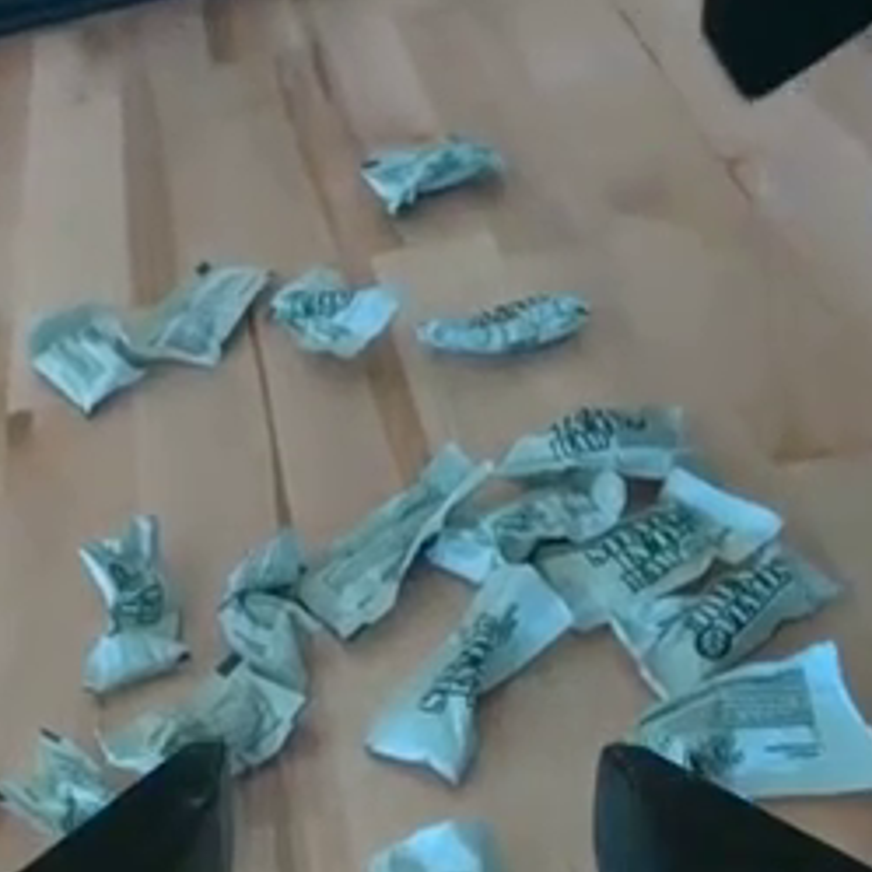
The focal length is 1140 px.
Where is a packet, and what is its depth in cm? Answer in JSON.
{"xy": [520, 618], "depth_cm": 27.5}
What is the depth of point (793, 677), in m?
0.250
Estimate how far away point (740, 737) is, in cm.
24.6
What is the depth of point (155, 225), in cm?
44.1
